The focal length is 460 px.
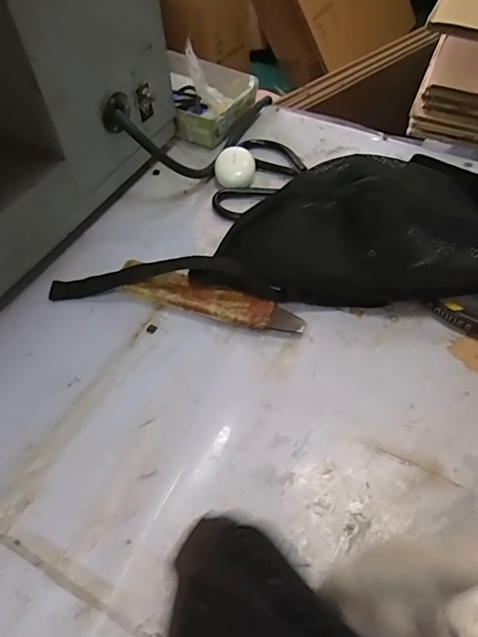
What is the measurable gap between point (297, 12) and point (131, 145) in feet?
5.949

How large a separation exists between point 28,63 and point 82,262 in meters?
0.184

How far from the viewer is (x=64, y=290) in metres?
0.453

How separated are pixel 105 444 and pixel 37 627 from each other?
12.2cm

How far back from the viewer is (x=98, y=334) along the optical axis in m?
0.420

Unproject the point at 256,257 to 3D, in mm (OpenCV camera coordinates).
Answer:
(17, -59, 442)

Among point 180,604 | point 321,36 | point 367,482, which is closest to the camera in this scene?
point 180,604

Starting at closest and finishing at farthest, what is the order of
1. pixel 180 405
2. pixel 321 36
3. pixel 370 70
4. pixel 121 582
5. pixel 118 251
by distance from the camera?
1. pixel 121 582
2. pixel 180 405
3. pixel 118 251
4. pixel 370 70
5. pixel 321 36

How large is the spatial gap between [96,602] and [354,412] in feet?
0.751

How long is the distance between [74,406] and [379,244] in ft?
0.997

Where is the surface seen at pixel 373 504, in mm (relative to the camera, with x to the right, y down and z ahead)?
(97, 134, 329)

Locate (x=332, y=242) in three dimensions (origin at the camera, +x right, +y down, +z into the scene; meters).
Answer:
(0.086, -0.070, 0.417)

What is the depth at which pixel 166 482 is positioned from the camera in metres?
0.343

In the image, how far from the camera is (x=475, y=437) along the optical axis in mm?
355

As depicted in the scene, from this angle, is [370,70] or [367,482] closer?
[367,482]

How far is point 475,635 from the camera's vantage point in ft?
0.580

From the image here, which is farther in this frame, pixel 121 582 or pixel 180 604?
pixel 121 582

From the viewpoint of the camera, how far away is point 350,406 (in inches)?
14.70

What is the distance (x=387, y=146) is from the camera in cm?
58.0

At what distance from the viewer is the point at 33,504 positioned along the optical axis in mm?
335

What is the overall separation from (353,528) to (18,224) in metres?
0.369

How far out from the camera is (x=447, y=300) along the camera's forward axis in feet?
1.345

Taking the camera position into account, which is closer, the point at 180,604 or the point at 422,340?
the point at 180,604
